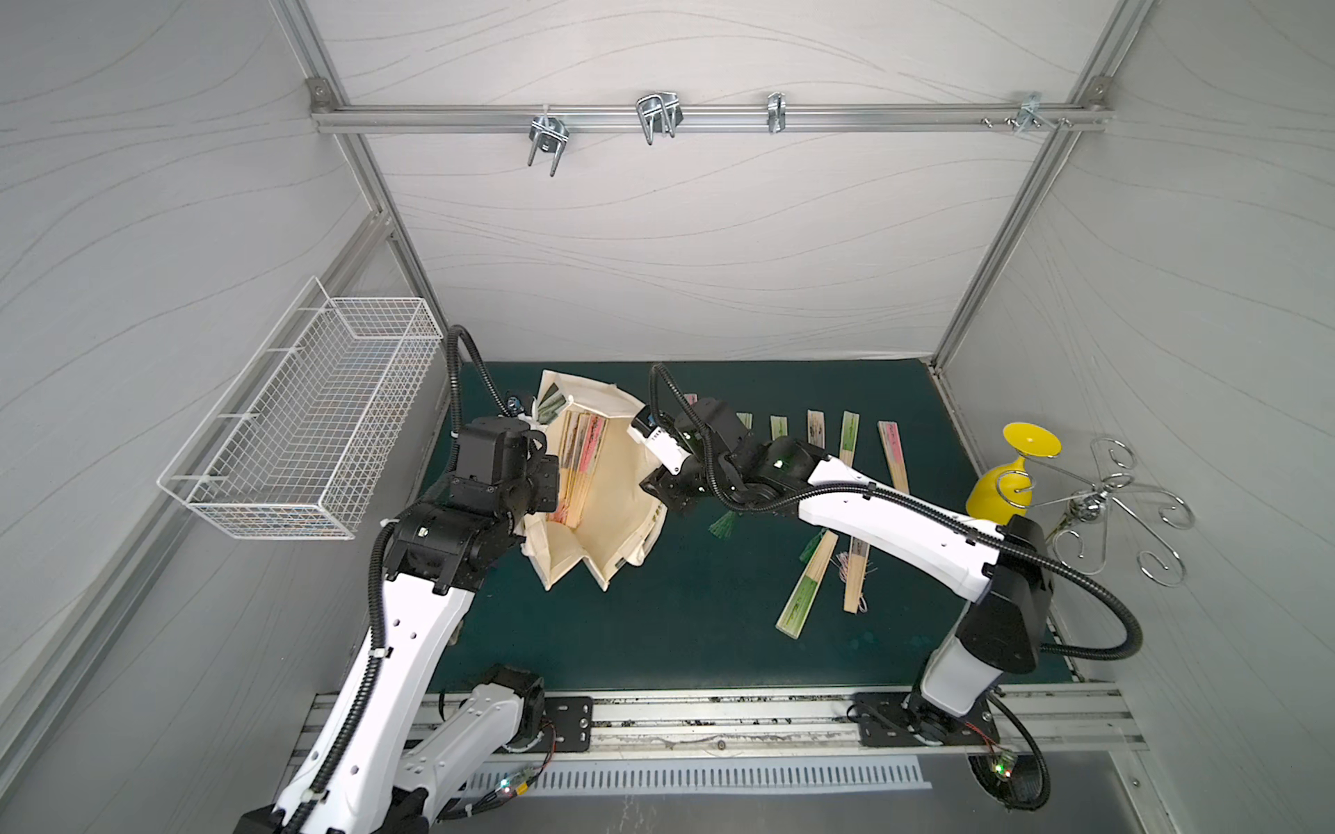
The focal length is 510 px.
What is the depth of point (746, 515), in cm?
55.6
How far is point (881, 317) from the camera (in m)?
1.189
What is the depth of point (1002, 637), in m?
0.447
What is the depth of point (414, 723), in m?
0.421
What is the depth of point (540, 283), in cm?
107.5
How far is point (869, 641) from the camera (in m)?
0.841
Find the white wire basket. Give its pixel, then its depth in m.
(364, 365), 0.792 m
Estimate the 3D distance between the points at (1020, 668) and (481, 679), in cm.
60.5
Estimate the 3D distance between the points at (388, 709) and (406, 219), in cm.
88.7
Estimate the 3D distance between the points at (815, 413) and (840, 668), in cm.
51.6
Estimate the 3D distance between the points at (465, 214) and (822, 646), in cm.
100.5
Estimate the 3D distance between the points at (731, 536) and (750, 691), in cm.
25.9
